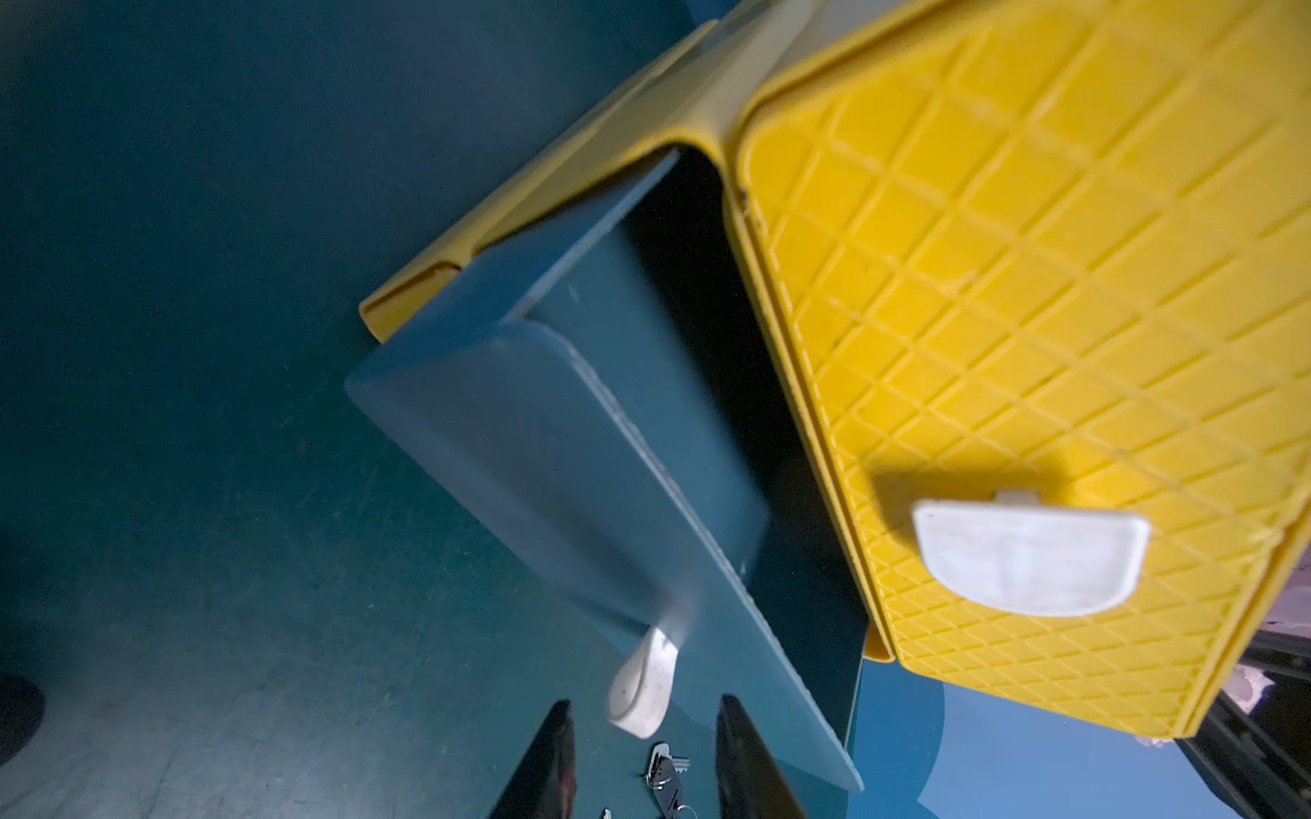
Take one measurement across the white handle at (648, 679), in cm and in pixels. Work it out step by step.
Actual size ≈ 1.4 cm
Edge pixels: (621, 668), (672, 689)
Size in the image = √((672 − 621)² + (689 − 668)²) = 55 px
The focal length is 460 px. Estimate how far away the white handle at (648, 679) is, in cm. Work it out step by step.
Depth = focal length × actual size ÷ size in the image = 460 × 1.4 ÷ 55 = 11.7 cm
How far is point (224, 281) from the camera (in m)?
0.137
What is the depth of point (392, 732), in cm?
17.3
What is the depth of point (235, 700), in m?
0.138
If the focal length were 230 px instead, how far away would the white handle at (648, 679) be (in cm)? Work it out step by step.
Depth = focal length × actual size ÷ size in the image = 230 × 1.4 ÷ 55 = 5.9 cm
